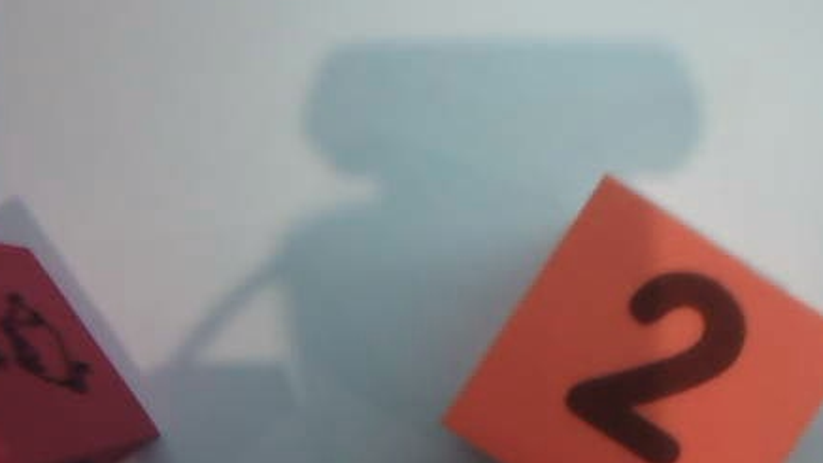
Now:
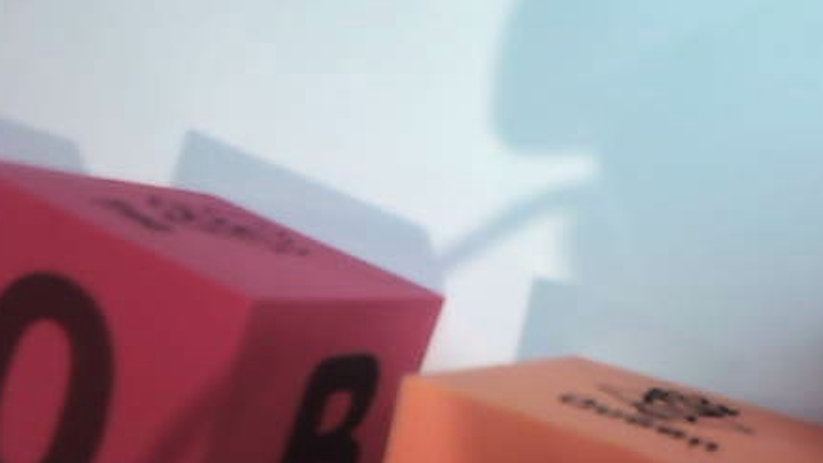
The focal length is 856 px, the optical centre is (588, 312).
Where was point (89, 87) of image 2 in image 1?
out of view
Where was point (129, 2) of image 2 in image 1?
out of view
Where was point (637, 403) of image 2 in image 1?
out of view
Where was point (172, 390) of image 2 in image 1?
out of view
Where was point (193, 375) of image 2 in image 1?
out of view
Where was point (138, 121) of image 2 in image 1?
out of view
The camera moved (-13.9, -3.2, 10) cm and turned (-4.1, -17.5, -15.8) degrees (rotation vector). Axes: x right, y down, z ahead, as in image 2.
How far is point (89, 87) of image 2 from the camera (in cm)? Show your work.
In image 1: out of view, so can't triangulate
Depth ≈ 16.3 cm
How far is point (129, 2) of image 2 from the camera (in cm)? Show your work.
In image 1: out of view, so can't triangulate
Depth ≈ 16.0 cm
